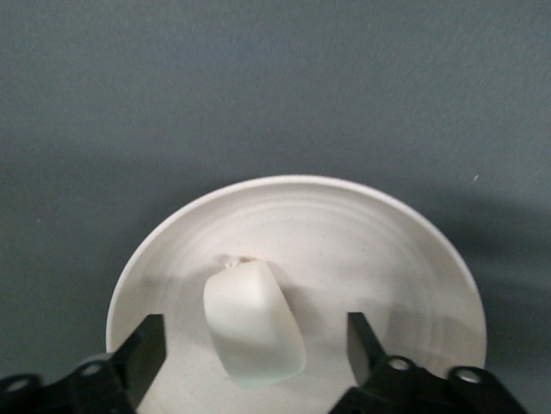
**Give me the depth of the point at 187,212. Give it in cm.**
16.1 cm

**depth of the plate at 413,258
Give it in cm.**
17.9 cm

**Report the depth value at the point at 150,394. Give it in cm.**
18.5 cm

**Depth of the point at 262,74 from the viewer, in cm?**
16.6 cm

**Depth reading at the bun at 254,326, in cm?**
15.3 cm

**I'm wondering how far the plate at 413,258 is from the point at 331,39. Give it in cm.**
12.0 cm

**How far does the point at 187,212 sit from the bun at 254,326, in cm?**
6.2 cm

